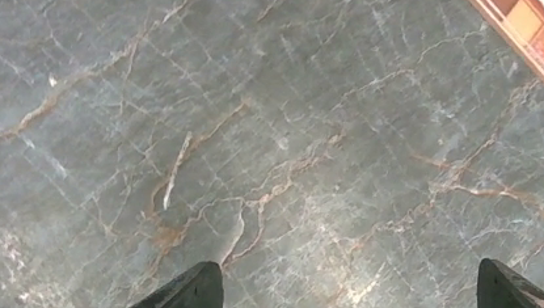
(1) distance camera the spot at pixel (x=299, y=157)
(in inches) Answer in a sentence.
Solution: The range from the camera to the spot at pixel (x=299, y=157) is 10.3 inches.
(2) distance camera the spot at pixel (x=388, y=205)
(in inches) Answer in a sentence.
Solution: The range from the camera to the spot at pixel (x=388, y=205) is 10.6 inches.
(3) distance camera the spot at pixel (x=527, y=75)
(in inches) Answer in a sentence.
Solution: The range from the camera to the spot at pixel (x=527, y=75) is 11.4 inches.
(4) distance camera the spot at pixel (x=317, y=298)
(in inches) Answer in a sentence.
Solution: The range from the camera to the spot at pixel (x=317, y=298) is 10.3 inches.
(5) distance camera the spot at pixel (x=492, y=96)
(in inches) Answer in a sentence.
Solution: The range from the camera to the spot at pixel (x=492, y=96) is 11.2 inches.
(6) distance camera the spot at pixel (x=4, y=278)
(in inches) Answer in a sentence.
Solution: The range from the camera to the spot at pixel (x=4, y=278) is 9.3 inches.
